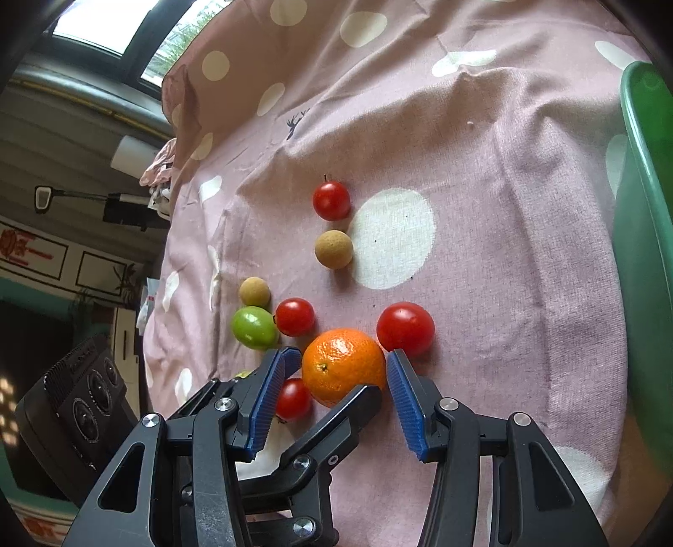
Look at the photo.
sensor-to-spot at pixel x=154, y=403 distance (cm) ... 35.7
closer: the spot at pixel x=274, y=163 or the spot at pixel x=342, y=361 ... spot at pixel x=342, y=361
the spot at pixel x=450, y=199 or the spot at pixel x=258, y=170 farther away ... spot at pixel x=258, y=170
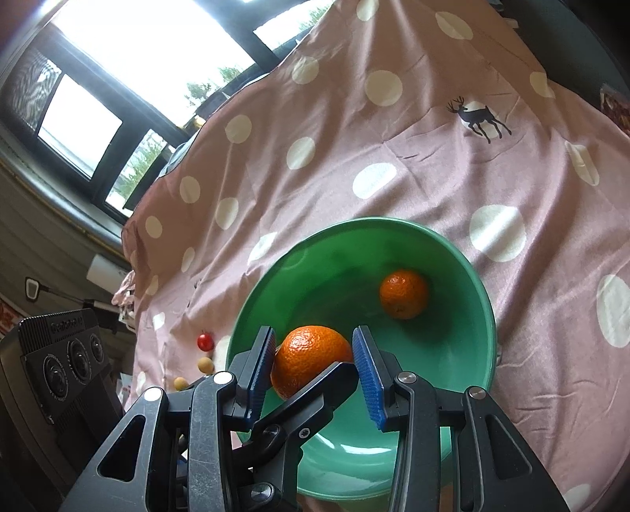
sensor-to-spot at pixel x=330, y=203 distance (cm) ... 34.0
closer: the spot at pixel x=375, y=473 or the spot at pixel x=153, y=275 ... spot at pixel x=375, y=473
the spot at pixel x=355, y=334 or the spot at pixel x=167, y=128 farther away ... spot at pixel x=167, y=128
